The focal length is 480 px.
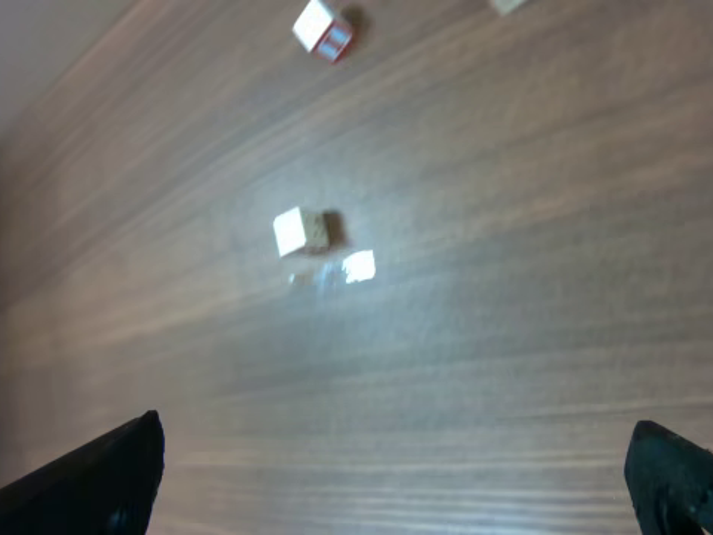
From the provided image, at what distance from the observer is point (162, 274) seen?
54.8 centimetres

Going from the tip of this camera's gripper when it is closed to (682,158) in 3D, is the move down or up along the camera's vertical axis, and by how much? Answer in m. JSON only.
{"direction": "up", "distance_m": 0.095}

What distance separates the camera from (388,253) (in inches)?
14.45

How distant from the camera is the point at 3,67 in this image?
666 mm

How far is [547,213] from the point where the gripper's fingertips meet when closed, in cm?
24.0

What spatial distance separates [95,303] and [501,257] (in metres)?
0.536

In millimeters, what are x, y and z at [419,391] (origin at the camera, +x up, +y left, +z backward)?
(-91, -47, -350)

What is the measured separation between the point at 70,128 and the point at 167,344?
1.162ft

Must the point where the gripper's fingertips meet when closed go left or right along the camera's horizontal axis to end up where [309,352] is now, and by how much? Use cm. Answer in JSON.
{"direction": "left", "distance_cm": 4.6}

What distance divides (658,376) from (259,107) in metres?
0.388

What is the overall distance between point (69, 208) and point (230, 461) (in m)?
0.430

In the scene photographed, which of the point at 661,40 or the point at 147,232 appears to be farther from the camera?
the point at 147,232

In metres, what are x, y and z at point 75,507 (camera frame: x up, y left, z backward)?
(-0.035, 0.041, -0.074)

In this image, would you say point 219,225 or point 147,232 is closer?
point 219,225

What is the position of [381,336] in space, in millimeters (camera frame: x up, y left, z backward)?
(-53, -20, -370)

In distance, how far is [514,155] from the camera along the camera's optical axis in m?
0.308

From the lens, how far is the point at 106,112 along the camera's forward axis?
62.2 cm

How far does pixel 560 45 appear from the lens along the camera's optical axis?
0.291 m

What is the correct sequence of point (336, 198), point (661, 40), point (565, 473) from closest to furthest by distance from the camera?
point (661, 40), point (565, 473), point (336, 198)

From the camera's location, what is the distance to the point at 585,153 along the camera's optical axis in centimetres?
28.1

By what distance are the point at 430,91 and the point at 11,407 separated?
82.2 centimetres

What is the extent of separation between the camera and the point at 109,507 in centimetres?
8.3

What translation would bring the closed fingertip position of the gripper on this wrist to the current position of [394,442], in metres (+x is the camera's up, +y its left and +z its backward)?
(-0.097, -0.022, -0.268)

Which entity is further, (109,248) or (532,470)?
(109,248)

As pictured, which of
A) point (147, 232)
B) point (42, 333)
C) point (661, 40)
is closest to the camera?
point (661, 40)

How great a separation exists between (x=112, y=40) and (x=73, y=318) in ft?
1.185

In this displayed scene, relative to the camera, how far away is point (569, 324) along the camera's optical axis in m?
0.287
